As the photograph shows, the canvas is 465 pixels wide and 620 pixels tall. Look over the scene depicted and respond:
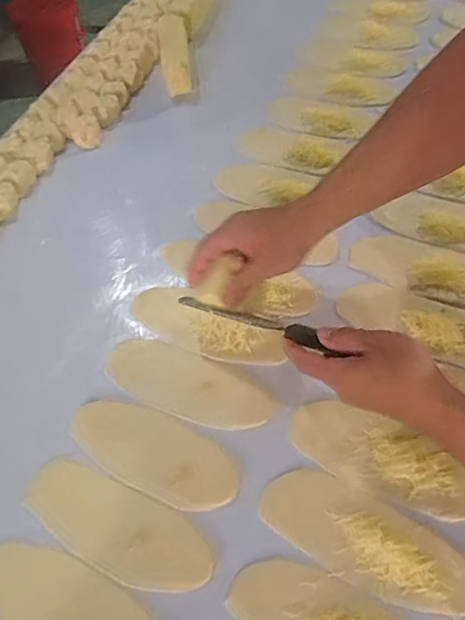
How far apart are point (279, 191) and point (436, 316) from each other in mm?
262

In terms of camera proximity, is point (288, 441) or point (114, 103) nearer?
point (288, 441)

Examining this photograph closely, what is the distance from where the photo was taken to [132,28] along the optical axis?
2.909ft

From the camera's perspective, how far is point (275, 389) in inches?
21.16

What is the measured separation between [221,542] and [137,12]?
2.998 ft

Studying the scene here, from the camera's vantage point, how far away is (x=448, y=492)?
1.535 ft

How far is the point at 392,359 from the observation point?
41.2 cm

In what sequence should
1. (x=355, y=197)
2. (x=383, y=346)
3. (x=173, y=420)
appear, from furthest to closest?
1. (x=173, y=420)
2. (x=355, y=197)
3. (x=383, y=346)

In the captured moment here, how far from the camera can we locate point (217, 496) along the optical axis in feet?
1.594

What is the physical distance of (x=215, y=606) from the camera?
43.9cm

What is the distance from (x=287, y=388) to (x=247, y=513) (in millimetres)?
130

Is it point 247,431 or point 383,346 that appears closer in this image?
point 383,346

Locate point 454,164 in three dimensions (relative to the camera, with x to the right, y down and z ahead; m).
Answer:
(0.206, -0.135, 0.465)

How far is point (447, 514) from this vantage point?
1.510 feet

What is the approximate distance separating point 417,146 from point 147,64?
22.38 inches

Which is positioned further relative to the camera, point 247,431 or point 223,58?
point 223,58

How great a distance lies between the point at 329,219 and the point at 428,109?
0.425 ft

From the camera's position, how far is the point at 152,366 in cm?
56.3

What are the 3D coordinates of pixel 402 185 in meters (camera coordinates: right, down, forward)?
(0.162, -0.119, 0.477)

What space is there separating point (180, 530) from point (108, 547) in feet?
0.219

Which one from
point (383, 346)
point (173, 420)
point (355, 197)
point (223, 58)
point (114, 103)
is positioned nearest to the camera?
point (383, 346)

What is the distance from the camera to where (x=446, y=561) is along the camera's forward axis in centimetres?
43.6

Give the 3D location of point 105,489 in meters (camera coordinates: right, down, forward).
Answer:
(-0.125, 0.175, 0.496)
